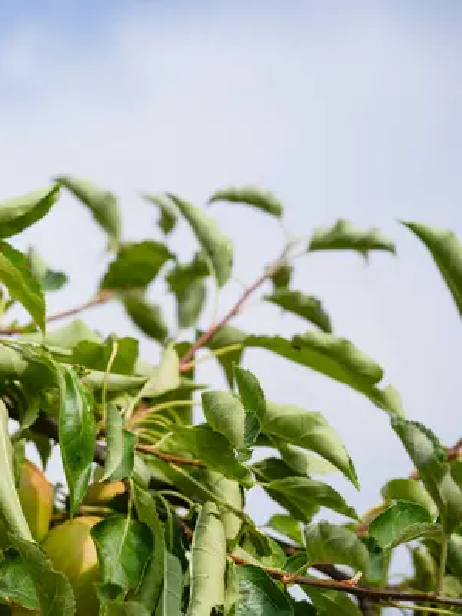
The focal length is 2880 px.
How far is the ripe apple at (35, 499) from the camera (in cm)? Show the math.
Edges: (24, 459), (45, 537)
Physical size ≈ 4.3 cm
Size in the image = sqrt((45 - 24)^2 + (537 - 459)^2) = 81 px
Distance from the camera = focal length * physical size / size in the image = 2880 * 4.3 / 81 = 152.9 cm
